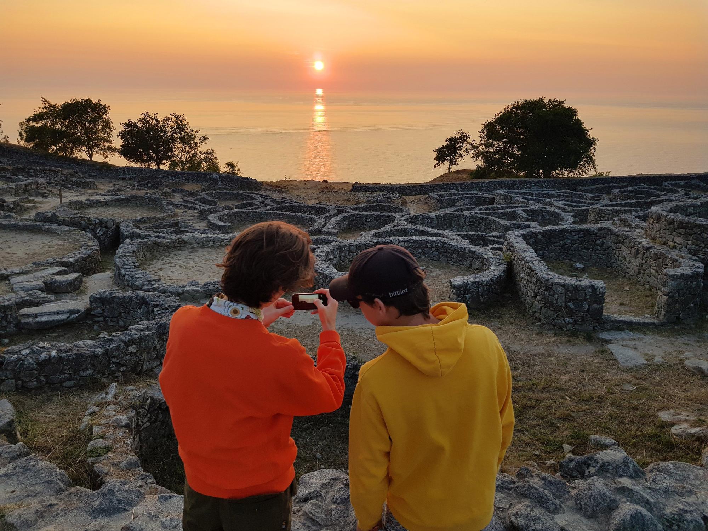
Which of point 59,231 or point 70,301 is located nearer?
point 70,301

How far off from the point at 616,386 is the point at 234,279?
700cm

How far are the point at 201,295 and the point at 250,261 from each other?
892 centimetres

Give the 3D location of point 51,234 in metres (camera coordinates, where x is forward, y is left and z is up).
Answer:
(16.45, 10.30, 1.07)

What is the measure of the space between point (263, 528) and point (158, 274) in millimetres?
11196

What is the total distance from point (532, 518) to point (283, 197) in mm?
27712

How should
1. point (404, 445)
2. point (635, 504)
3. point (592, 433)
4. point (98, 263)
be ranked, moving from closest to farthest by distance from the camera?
1. point (404, 445)
2. point (635, 504)
3. point (592, 433)
4. point (98, 263)

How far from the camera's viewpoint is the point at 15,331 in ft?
29.3

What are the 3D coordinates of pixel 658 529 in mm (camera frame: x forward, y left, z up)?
(3379, -2126, -1846)

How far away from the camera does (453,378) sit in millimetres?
2213

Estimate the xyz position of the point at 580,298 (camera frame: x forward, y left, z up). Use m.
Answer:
(9.49, -4.45, -0.66)

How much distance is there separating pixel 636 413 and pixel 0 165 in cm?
3790

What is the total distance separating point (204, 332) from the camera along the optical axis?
2.19 meters

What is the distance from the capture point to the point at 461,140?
4897 centimetres

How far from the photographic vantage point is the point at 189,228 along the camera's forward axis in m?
19.0

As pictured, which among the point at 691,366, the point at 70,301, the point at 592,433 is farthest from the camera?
the point at 70,301

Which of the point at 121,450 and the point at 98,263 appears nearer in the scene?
the point at 121,450

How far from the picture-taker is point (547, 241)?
1415 cm

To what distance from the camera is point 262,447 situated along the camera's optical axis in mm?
2402

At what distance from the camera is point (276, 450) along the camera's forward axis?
248cm

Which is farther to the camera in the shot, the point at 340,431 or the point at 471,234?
the point at 471,234

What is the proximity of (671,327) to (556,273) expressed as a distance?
116 inches

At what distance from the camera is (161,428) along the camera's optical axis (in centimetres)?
604
